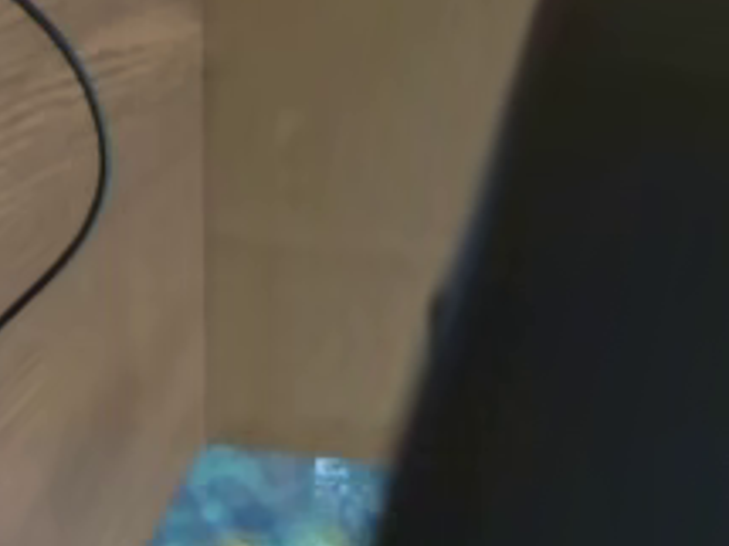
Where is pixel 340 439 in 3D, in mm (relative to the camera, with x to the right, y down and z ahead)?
(-18, 155, 1076)

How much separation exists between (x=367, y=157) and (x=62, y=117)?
327 millimetres

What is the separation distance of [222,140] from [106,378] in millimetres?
253

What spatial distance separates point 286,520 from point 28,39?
0.64 meters

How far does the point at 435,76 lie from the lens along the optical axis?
91.9 centimetres

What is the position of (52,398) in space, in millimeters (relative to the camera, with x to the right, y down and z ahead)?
(-187, 75, 723)

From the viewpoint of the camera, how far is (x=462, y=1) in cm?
89.0

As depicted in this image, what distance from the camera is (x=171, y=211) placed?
2.978ft

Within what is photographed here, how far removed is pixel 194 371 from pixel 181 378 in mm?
45

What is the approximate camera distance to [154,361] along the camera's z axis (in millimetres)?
912

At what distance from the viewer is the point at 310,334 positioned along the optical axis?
1.03 meters

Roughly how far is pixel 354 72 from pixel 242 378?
31.3 centimetres

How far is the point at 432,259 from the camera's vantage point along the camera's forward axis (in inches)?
38.90

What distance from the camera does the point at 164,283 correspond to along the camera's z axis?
0.91 meters

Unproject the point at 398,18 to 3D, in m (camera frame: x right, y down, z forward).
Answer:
(0.029, -0.211, 0.905)

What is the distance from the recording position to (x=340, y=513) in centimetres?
112.6

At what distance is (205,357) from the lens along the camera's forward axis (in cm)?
105.7
